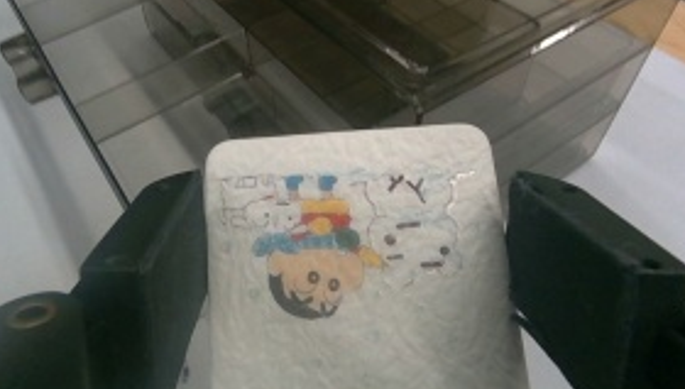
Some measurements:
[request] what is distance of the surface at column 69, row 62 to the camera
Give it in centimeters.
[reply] 31.0
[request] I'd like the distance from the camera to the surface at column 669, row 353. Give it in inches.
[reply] 2.7
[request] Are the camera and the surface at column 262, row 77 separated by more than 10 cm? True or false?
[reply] True
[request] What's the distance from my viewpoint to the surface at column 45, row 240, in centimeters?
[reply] 23.2
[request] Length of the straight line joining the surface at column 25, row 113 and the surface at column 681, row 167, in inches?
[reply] 13.4
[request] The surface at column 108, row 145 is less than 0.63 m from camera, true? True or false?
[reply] True
